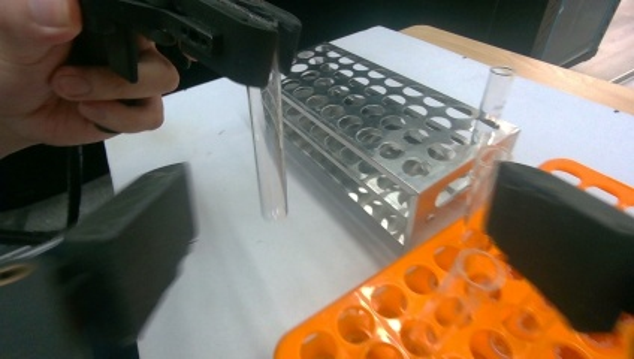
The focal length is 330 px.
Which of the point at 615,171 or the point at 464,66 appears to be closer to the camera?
the point at 615,171

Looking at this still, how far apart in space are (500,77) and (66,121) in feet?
0.91

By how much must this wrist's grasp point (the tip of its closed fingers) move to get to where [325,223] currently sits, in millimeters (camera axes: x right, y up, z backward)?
(-1, -29, -167)

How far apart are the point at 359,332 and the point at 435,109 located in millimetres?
175

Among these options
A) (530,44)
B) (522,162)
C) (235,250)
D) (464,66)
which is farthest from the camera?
(530,44)

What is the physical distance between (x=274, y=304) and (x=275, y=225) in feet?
0.24

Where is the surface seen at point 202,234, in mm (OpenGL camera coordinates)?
(-100, -47, -285)

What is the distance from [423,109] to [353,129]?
68mm

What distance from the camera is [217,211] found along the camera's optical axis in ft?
1.00

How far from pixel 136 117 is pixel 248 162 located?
0.531 feet

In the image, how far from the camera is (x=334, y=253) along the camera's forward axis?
257 mm

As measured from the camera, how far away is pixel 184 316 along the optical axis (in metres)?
0.23

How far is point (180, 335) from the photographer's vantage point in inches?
8.72

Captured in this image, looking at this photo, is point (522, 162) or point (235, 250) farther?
point (522, 162)

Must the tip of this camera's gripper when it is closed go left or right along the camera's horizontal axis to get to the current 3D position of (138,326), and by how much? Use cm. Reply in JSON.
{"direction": "left", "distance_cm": 4.5}

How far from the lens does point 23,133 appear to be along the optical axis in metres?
0.20

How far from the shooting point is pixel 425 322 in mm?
160

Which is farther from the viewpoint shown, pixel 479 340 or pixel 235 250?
pixel 235 250

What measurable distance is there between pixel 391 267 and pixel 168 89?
0.553 feet

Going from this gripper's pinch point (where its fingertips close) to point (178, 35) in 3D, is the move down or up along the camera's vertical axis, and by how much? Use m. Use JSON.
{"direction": "up", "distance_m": 0.063}

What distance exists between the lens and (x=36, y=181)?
4.053 feet

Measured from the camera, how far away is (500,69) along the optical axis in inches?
8.45

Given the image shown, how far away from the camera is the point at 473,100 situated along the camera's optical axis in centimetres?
38.8

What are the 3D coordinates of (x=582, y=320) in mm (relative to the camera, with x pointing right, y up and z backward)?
(55, -29, -66)

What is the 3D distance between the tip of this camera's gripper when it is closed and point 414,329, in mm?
92

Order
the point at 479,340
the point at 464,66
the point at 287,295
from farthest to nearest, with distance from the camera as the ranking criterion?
the point at 464,66 → the point at 287,295 → the point at 479,340

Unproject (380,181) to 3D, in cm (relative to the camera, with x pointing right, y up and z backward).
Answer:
(4.7, -0.1, -23.6)
